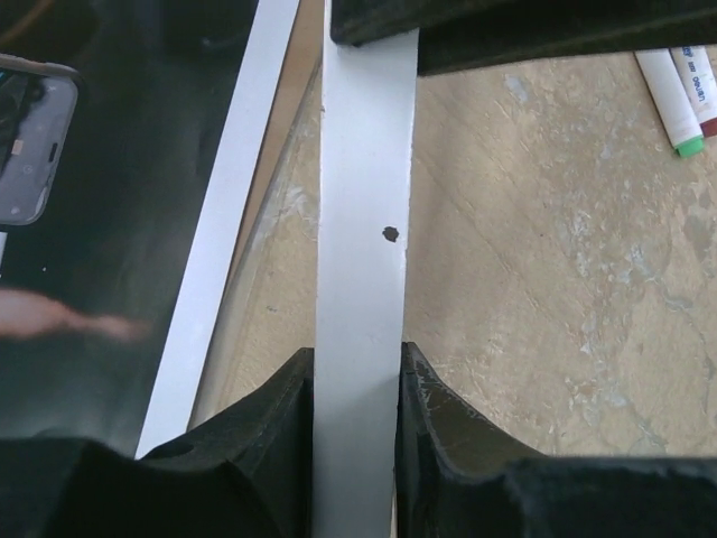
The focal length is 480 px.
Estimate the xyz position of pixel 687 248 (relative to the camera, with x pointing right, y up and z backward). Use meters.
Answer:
(0.159, 0.010, -0.222)

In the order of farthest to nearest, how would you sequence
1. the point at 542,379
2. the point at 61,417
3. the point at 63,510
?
the point at 542,379, the point at 61,417, the point at 63,510

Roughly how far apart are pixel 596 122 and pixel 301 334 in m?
0.171

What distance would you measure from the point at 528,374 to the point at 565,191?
87mm

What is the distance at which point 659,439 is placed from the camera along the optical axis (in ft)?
0.682

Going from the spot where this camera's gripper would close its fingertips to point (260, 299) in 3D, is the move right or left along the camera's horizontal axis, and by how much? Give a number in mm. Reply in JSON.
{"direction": "left", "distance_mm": 40}

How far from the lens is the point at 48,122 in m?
0.196

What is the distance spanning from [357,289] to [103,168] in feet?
0.466

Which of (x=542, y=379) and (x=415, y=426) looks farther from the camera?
(x=542, y=379)

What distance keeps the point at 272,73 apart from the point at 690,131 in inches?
7.72

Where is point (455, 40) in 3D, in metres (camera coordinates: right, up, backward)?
(0.020, 0.048, -0.100)

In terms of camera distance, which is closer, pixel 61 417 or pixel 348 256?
pixel 348 256

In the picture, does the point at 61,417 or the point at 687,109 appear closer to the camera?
the point at 61,417

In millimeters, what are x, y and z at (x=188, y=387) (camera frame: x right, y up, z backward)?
(-65, -45, -188)

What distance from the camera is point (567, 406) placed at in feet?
0.676

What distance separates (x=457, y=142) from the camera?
8.56 inches

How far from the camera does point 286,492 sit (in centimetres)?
8.6

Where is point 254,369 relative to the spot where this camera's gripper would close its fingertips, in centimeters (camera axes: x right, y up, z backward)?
(-4.2, -1.4, -4.7)

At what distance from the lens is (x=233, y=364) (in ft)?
0.638

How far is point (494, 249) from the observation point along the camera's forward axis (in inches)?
8.37

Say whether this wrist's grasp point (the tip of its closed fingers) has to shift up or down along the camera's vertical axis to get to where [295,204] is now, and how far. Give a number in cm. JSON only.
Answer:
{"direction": "up", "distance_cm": 5.4}

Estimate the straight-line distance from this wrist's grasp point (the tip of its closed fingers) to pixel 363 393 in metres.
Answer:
0.039

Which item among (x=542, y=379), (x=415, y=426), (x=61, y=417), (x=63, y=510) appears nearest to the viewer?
(x=63, y=510)

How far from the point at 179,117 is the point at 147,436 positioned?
12.7 centimetres

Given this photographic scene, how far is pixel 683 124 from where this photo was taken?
0.726 ft

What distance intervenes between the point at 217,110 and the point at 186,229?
0.052m

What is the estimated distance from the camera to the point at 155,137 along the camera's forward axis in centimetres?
20.0
